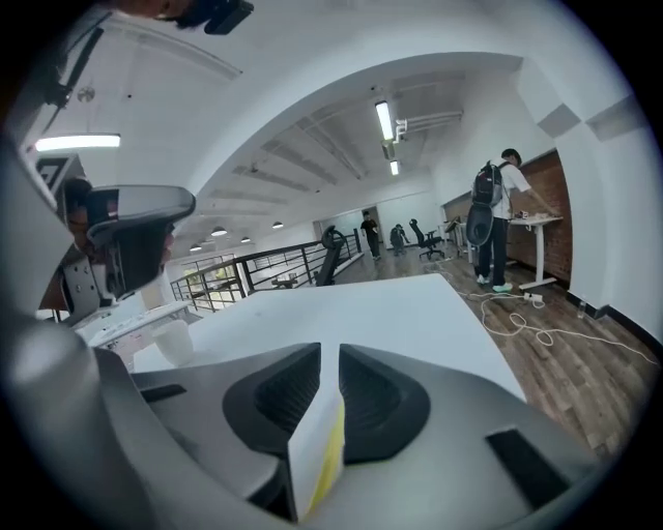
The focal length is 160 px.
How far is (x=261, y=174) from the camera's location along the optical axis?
3.770m

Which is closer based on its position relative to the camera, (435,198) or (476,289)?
(476,289)

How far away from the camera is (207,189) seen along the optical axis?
1.697 m

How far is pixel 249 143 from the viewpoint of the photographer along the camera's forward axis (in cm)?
118.1

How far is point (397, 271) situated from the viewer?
2924 mm

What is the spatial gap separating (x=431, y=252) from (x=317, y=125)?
3.567m

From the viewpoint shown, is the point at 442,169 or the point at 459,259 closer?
the point at 459,259

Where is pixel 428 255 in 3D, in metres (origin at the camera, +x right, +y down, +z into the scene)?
(2.350, -0.216, 3.419)

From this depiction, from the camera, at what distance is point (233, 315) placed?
46.5 cm

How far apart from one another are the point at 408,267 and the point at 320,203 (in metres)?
4.078

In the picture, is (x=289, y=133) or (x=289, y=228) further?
(x=289, y=228)

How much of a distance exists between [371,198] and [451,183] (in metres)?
2.509

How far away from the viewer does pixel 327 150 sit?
326.1 cm

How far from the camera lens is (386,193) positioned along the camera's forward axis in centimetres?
474.1

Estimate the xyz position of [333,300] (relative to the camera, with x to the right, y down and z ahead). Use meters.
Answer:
(0.006, 0.102, 0.427)

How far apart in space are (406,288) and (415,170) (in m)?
5.556

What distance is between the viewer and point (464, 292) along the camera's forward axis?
1474mm
